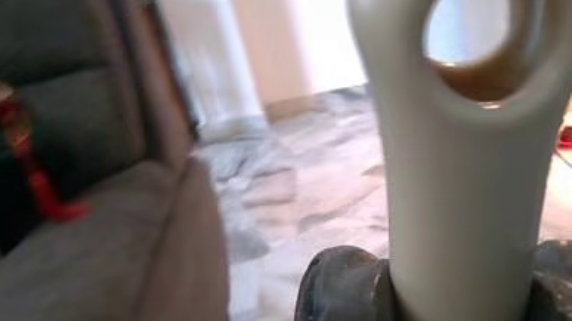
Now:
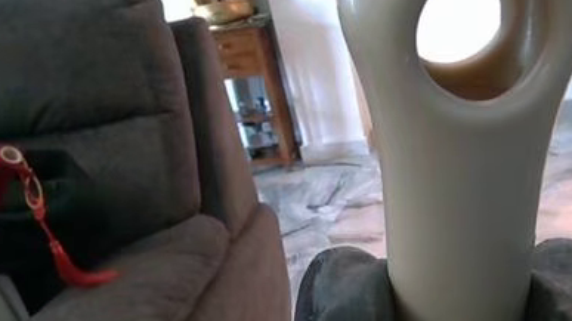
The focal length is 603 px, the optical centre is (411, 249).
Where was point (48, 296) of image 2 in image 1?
[21, 233]
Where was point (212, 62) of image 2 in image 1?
[138, 23]
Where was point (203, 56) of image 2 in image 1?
[130, 17]
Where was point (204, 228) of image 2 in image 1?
[153, 171]
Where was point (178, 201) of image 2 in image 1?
[127, 147]
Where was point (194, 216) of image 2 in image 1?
[141, 161]
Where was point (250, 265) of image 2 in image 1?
[196, 205]
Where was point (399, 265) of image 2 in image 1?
on the gripper
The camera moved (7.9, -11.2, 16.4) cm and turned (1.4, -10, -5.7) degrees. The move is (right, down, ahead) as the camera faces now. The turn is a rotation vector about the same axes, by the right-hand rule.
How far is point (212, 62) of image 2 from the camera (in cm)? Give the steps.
Same point in image 1: (138, 23)
Lens distortion: small
Corrected for the turn = (138, 23) rotated by (-1.4, 10, 5.7) degrees = (279, 33)
Parallax in x = 279 - 212 = 67 px
Pixels from centre = 279 - 411 = -132 px
Depth = (focal length · move right - pixels from centre · move ahead) / parallax = (603 · 7.9 - (-132) · 16.4) / 67 = (4763.7 - (-2164.8)) / 67 = 6928.5 / 67 = 103.4 cm
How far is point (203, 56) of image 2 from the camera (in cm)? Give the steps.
Same point in image 1: (130, 17)
Lens distortion: small
Corrected for the turn = (130, 17) rotated by (-1.4, 10, 5.7) degrees = (273, 27)
Parallax in x = 273 - 203 = 70 px
Pixels from centre = 273 - 411 = -138 px
Depth = (focal length · move right - pixels from centre · move ahead) / parallax = (603 · 7.9 - (-138) · 16.4) / 70 = (4763.7 - (-2263.2)) / 70 = 7026.9 / 70 = 100.4 cm
